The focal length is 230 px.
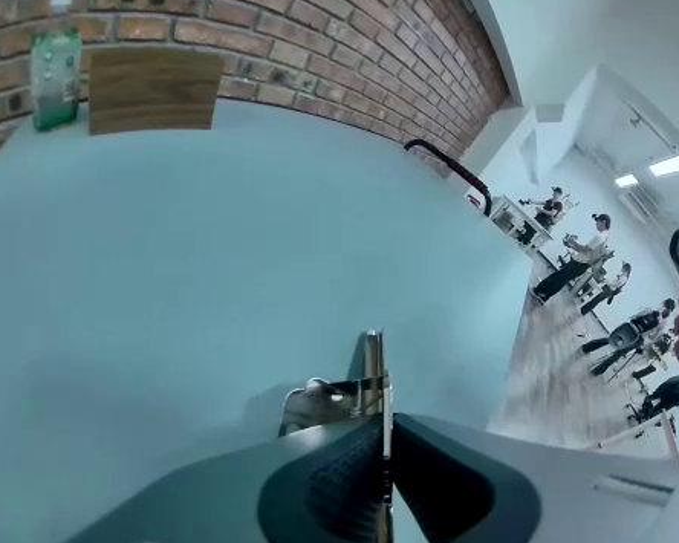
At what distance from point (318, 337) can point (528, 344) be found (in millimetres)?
2360

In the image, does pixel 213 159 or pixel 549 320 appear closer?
pixel 213 159

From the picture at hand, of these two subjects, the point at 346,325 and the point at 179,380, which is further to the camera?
the point at 346,325

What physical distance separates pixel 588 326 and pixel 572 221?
2734 millimetres

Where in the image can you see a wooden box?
[153, 91]

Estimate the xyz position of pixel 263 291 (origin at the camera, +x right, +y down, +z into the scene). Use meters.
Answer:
(-0.057, 0.014, 0.172)

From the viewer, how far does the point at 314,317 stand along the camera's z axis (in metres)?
0.17

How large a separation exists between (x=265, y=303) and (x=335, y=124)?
29.03 inches

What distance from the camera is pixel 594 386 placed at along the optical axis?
1.59 m

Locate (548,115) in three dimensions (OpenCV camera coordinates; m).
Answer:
(1.432, -1.224, 1.115)

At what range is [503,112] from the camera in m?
1.21

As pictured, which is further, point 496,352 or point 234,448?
point 496,352

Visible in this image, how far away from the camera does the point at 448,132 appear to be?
3.843ft

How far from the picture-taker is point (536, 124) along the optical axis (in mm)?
1283

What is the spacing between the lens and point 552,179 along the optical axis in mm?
3946

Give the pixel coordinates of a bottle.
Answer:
(57,60)

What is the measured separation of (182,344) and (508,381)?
5.842 feet

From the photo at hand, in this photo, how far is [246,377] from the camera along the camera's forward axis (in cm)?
12.5

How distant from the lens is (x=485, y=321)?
0.26 m
